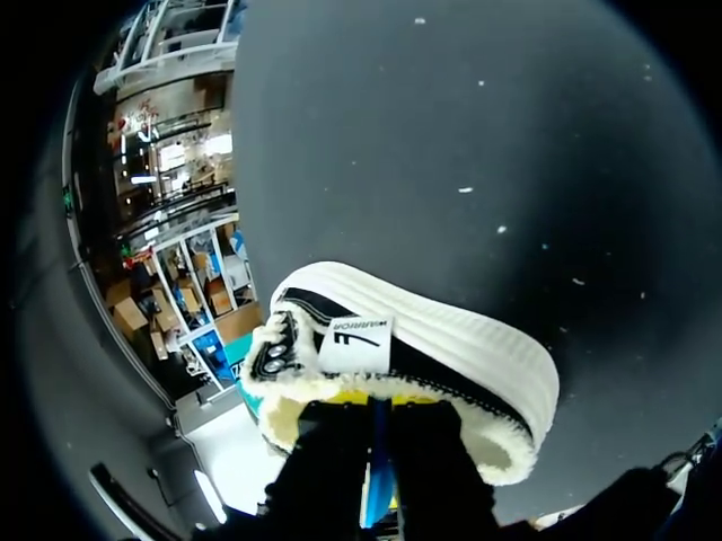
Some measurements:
Between point (x=401, y=184) and point (x=306, y=302), the one closer to the camera is point (x=401, y=184).
Between point (x=422, y=324) and point (x=260, y=248), the object deeper in the scene is point (x=260, y=248).
The distance between the lens and the shoe located at (x=451, y=351) is 0.096 m.
Point (x=548, y=352) sits 0.087 m from the camera.
Point (x=231, y=462) and the shoe located at (x=451, y=351) sit about 3.902 m from each other.
